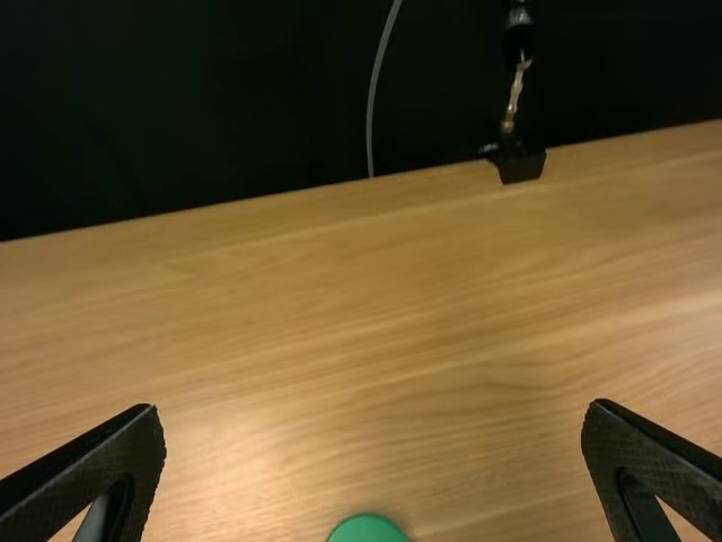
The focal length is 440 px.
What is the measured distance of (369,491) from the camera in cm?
29.8

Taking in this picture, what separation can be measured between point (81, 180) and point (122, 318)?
24.4 cm

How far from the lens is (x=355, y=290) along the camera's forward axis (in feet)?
1.322

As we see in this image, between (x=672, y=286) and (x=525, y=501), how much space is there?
244 mm

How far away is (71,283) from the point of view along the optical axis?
41.9 cm

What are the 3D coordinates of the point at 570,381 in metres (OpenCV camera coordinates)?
(0.160, 0.087, 0.342)

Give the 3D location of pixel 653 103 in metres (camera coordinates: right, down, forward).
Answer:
(0.430, -0.246, 0.649)

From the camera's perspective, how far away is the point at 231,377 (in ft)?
1.162

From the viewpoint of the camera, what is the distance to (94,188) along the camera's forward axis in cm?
54.4

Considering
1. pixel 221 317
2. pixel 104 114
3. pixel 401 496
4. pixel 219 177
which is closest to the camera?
pixel 401 496

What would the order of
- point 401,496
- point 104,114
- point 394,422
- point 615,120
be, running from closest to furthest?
point 401,496, point 394,422, point 104,114, point 615,120

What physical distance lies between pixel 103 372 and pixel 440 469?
27.9 cm

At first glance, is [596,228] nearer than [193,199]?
Yes

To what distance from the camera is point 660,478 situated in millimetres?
61

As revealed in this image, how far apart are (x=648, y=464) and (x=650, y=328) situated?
365 mm

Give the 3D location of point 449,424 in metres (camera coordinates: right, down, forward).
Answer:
(0.063, 0.114, 0.325)

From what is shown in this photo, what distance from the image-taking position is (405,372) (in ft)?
1.154

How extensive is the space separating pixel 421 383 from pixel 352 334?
71 millimetres

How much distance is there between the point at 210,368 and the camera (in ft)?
1.178

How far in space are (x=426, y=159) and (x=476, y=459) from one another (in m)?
0.431

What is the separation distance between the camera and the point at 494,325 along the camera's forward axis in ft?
1.230

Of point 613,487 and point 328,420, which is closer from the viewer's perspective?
point 613,487

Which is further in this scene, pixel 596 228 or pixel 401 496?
pixel 596 228
